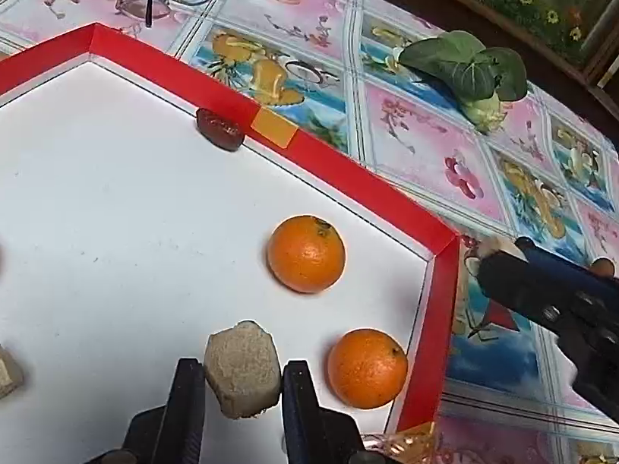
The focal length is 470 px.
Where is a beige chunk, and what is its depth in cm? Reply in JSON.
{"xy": [243, 368], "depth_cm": 11.5}
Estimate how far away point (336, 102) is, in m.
0.35
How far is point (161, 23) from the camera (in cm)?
34.2
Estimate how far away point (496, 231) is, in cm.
31.8
